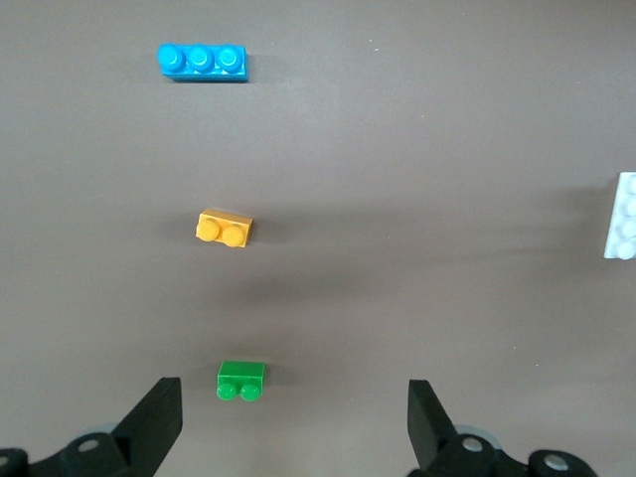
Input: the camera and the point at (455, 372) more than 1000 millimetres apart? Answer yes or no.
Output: No
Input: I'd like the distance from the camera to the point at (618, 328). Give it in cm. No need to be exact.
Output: It's roughly 60 centimetres from the lens.
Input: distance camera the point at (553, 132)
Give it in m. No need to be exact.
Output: It's roughly 0.52 metres from the lens.
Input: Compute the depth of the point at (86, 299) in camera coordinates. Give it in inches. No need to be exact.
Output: The camera is 21 inches from the point at (86, 299).
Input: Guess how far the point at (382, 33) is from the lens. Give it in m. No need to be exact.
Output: Roughly 0.47 metres from the viewpoint.
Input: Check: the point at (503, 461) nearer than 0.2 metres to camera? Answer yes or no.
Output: Yes
